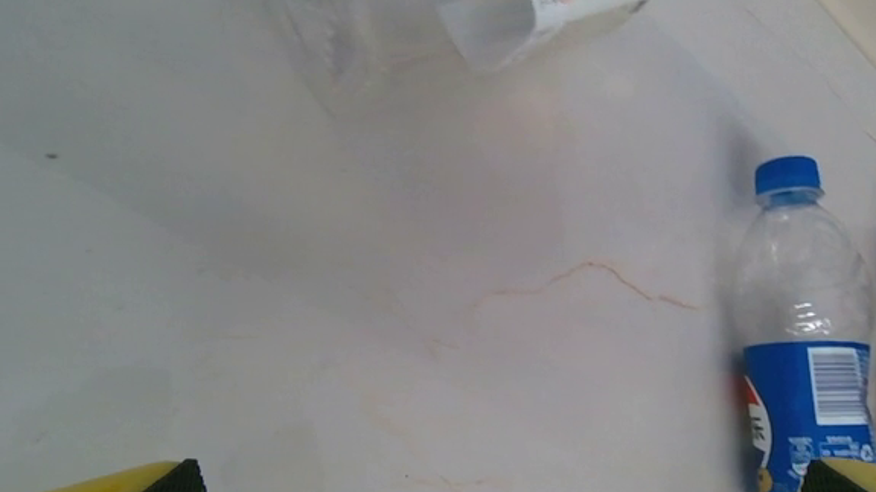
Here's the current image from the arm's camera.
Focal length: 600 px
As the wrist camera sees it, which direction, right or left, brings the gripper toward contact with the blue-capped bottle at (803,297)?
A. left
B. right
B. right
Swinging the camera right or left: which one points it more away from the blue-capped bottle at (803,297)?
A. right
B. left
B. left
